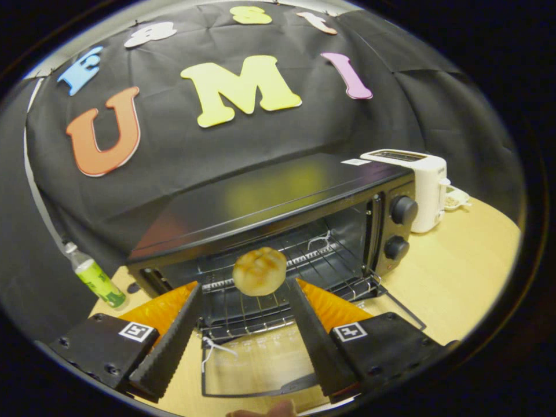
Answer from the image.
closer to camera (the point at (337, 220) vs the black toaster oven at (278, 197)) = black toaster oven at (278, 197)
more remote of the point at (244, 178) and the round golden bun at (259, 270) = point at (244, 178)
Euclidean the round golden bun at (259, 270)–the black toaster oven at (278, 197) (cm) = 10.0
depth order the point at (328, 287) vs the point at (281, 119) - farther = point at (281, 119)
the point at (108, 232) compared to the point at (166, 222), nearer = point at (166, 222)
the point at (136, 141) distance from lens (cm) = 37.6
